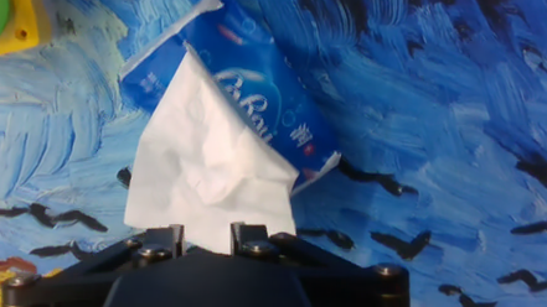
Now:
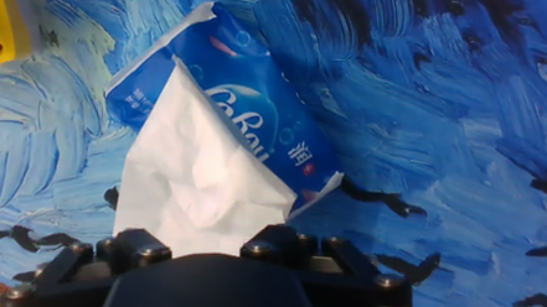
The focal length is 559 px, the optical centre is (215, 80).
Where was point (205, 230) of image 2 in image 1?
[213, 207]
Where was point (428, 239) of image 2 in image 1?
[419, 217]
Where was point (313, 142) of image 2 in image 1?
[313, 124]
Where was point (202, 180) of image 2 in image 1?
[211, 158]
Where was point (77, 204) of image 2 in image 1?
[92, 183]
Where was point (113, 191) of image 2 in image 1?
[125, 171]
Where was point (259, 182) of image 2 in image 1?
[264, 161]
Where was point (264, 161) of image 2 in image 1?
[269, 141]
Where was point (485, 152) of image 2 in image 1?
[473, 135]
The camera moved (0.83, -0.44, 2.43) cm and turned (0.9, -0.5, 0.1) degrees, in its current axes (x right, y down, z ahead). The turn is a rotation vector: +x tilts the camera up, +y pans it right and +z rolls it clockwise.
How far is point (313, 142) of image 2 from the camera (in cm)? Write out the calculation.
In image 1: (313, 124)
Lens distortion: small
Without the rotation = (313, 124) rotated by (-0.9, 0.5, -0.1) degrees = (318, 133)
Shift in y = 133 - 142 = -9 px, too small to triangulate
Estimated depth ≈ 35.0 cm
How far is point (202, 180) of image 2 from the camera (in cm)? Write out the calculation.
In image 1: (211, 158)
Lens distortion: small
Without the rotation = (211, 158) rotated by (-0.9, 0.5, -0.1) degrees = (216, 167)
Shift in x = 216 - 202 = 14 px
Pixels from centre = 216 - 215 = 1 px
Depth = (focal length * move right - pixels from centre * move ahead) / shift = (559 * 0.83 - 1 * 2.43) / 14 = (463.97 - 2.43) / 14 = 461.54 / 14 = 33.0 cm
